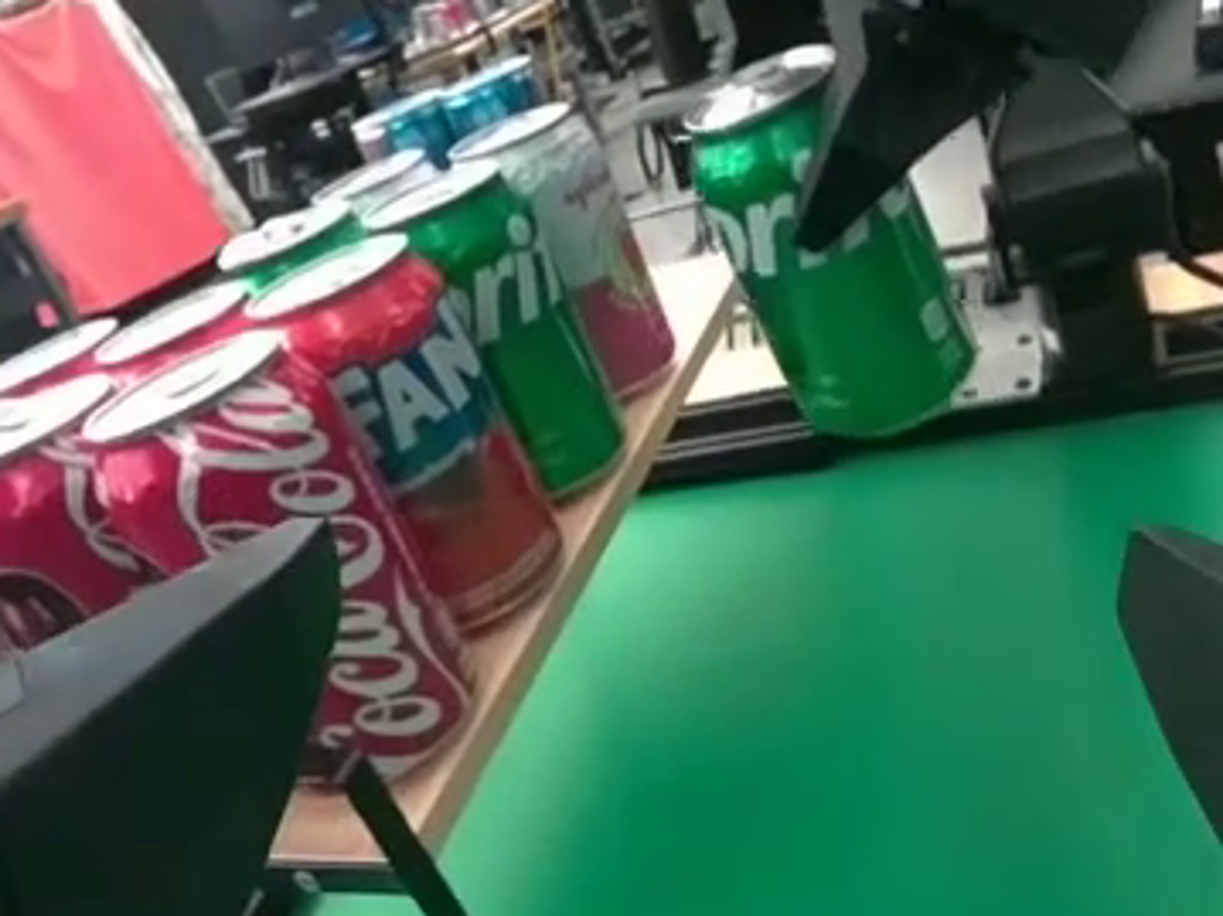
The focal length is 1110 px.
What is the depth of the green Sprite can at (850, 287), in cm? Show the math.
Actual size ≈ 13.0 cm
Edge pixels: (746, 68), (915, 425)
Size in the image = √((915 - 746)² + (425 - 68)²) = 395 px
Distance = focal length · actual size / size in the image = 1110 · 13.0 / 395 = 36.5 cm
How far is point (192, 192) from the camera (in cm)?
523.6
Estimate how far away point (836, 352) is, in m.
0.360
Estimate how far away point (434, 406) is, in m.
0.330
